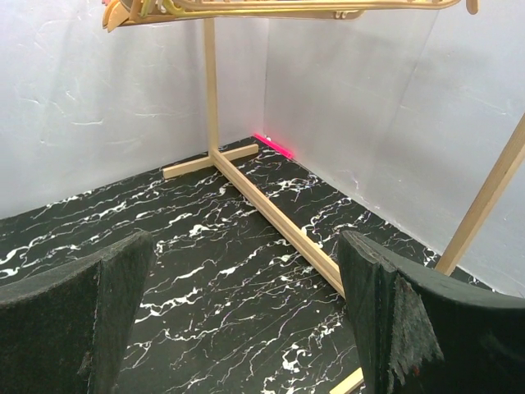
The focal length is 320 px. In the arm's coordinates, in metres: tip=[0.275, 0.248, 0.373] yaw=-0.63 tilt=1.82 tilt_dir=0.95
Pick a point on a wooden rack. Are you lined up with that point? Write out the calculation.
Wooden rack: at (498, 176)
Spot straight below the gripper: below the picture
Offset right in the picture ≈ 0.220 m
Offset up in the picture ≈ 0.121 m
Picture right, in the arm's axes = (cos(yaw), sin(yaw)) = (cos(-0.63), sin(-0.63)) = (0.808, -0.589)
Picture up, in the arm's axes = (-sin(yaw), cos(yaw)) = (0.589, 0.808)
Move = offset right * picture right + offset up * picture up = 0.220 * (0.808, -0.589) + 0.121 * (0.589, 0.808) = (0.249, -0.032) m
New position = tip + move = (0.275, 0.248) + (0.249, -0.032) = (0.524, 0.216) m
Distance to move = sqrt(0.249^2 + (-0.032)^2) = 0.251 m
Lined up (within 0.02 m)? 0.251 >= 0.02, so no
